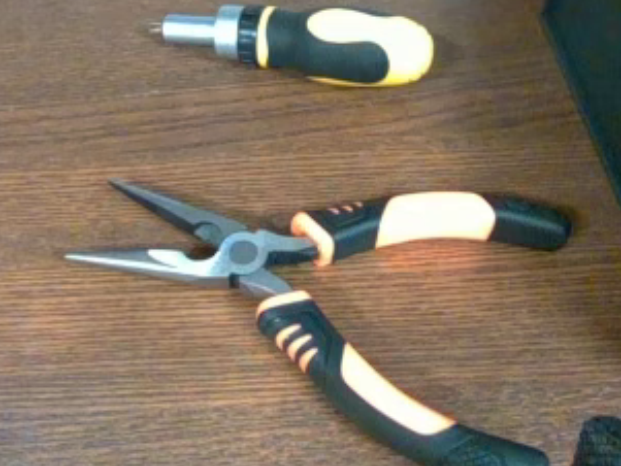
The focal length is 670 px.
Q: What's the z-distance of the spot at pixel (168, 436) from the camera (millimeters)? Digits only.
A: 198
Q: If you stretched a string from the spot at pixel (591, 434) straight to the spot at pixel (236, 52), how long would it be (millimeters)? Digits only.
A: 213
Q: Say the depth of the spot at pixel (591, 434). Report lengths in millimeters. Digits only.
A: 95
